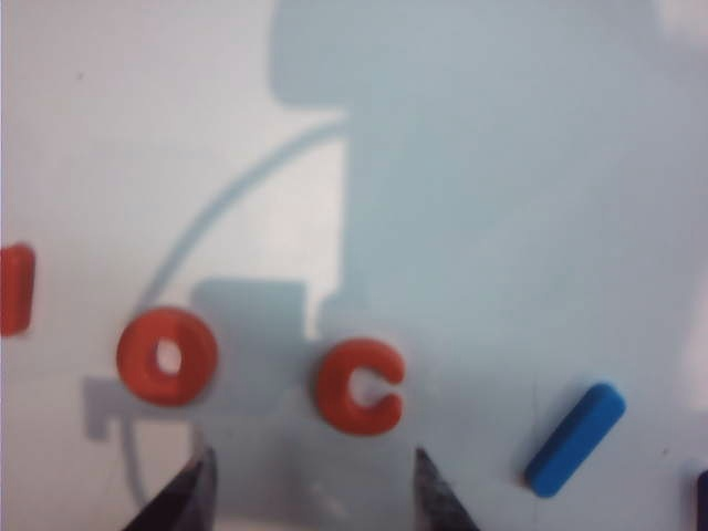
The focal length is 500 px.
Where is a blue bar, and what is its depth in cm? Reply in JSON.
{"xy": [601, 408], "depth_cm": 12.0}
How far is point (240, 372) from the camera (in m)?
0.13
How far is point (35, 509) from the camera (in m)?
0.15
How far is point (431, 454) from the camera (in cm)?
13.2
